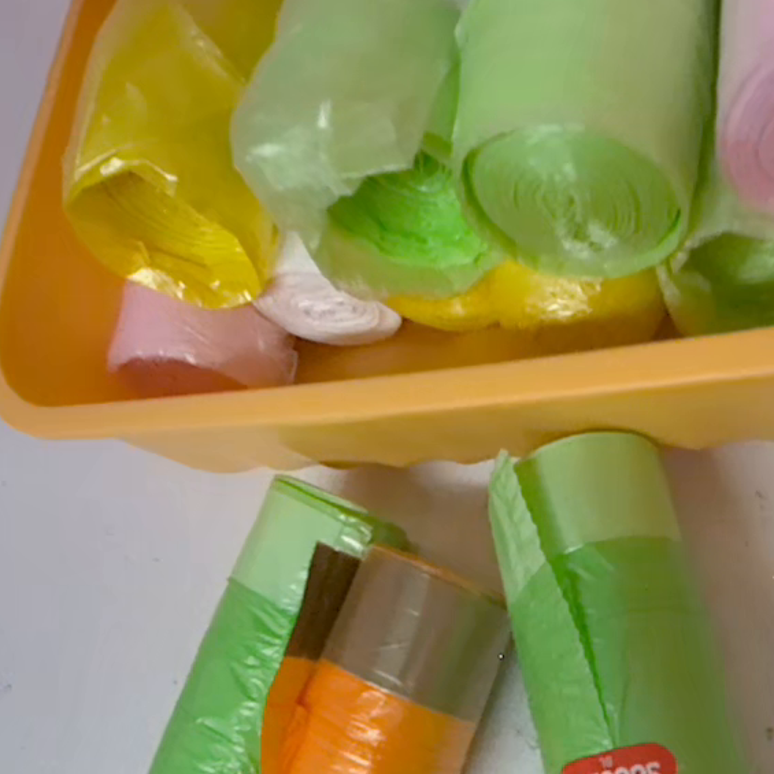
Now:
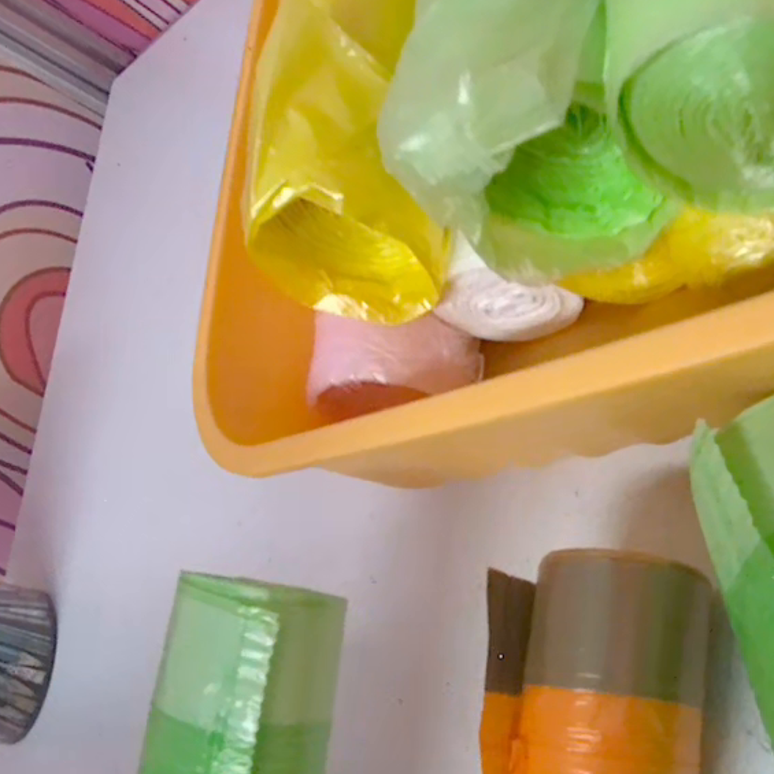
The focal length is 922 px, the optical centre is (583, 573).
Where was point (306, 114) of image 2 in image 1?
[143, 89]
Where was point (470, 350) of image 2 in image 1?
[285, 345]
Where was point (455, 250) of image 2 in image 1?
[284, 249]
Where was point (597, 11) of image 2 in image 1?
[450, 77]
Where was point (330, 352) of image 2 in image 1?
[138, 323]
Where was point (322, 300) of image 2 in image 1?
[137, 272]
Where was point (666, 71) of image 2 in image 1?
[507, 149]
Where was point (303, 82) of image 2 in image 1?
[144, 58]
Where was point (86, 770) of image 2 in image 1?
out of view
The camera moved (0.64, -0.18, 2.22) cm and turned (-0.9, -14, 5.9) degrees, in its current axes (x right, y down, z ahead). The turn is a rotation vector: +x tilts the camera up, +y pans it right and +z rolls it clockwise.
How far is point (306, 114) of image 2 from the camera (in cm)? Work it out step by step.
Match in image 1: (143, 89)
Lens distortion: small, but non-square pixels can throw off triangulation
Depth by eye ≈ 23.5 cm
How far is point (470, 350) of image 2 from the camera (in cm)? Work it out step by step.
Match in image 1: (285, 345)
Lens distortion: small, but non-square pixels can throw off triangulation
Depth by eye ≈ 29.3 cm
